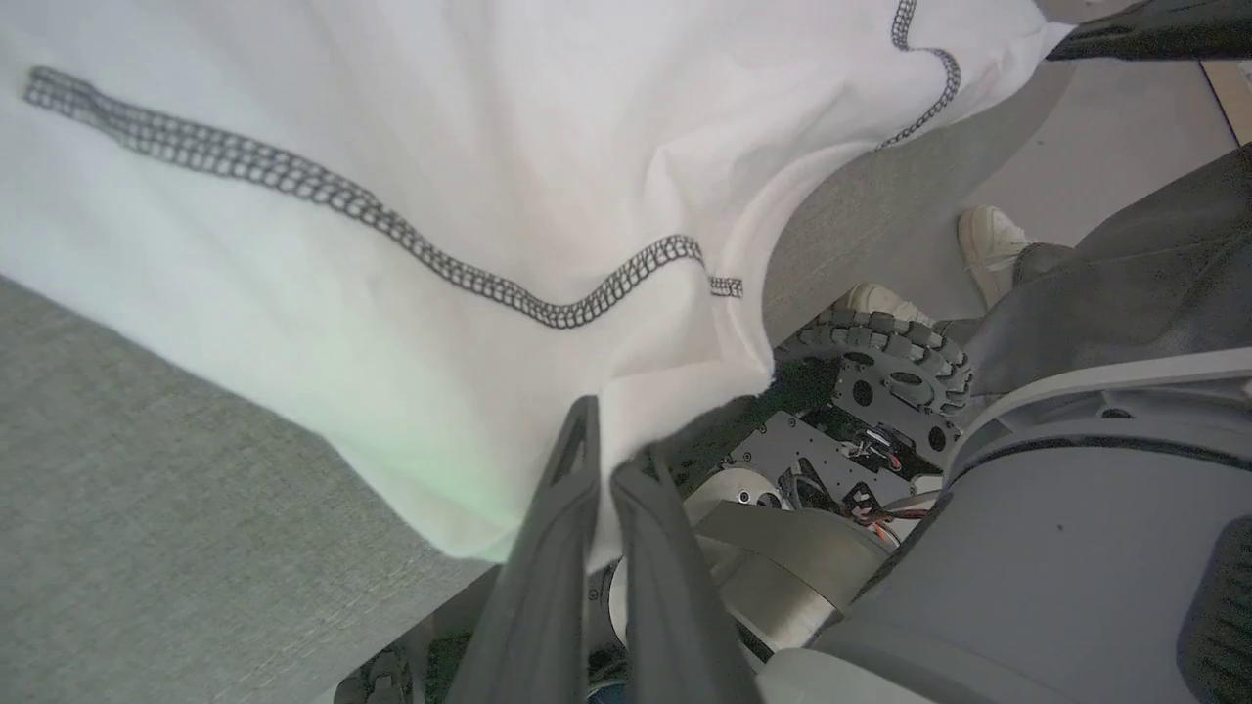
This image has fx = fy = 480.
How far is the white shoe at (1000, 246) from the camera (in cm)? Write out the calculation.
Physical span ≈ 10.4 cm
Endpoints: (966, 266), (1024, 233)
Span in pixels = √((1024 − 966)² + (266 − 233)²) = 67 px
Distance from the camera = focal length × physical span ÷ span in pixels = 480 × 10.4 ÷ 67 = 74.5 cm
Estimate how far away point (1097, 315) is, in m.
0.459
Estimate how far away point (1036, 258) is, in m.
0.716
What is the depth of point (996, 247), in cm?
77.5
